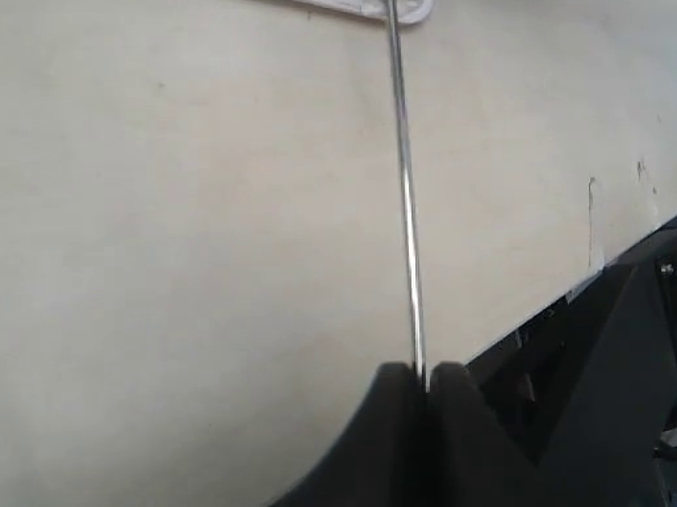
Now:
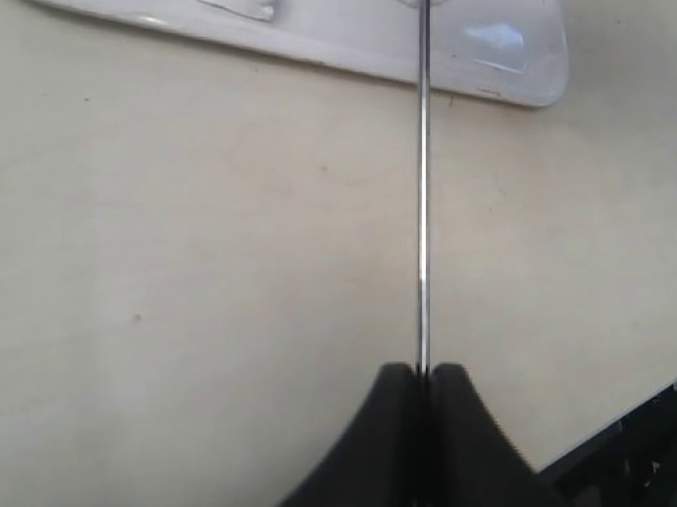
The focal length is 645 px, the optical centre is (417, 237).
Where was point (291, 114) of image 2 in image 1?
[114, 23]
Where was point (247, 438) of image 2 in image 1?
[90, 383]
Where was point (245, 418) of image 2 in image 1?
[84, 362]
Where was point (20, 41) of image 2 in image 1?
out of view
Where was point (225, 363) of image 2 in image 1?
[54, 303]
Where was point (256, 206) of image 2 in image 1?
[79, 127]
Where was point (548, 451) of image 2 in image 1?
hidden
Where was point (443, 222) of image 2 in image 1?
[309, 146]
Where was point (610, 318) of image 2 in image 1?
[493, 241]
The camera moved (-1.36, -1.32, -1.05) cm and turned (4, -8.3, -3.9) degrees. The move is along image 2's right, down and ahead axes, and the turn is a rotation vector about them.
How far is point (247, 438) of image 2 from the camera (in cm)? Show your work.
Match in image 1: (90, 383)
Lens distortion: small
With the camera's turn undone = (90, 383) rotated by (-4, 8.3, 3.9) degrees = (186, 402)
Shift in x = 186 - 247 = -61 px
Pixels from centre = 186 - 417 = -231 px
Depth = (focal length × move right - pixels from centre × move ahead) / shift = (645 × (-1.36) - (-231) × (-1.05)) / (-61) = (-877.2 - 242.55) / (-61) = -1119.75 / (-61) = 18.4 cm
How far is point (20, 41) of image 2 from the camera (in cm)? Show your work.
Match in image 1: out of view, so can't triangulate
Estimated depth ≈ 16.5 cm
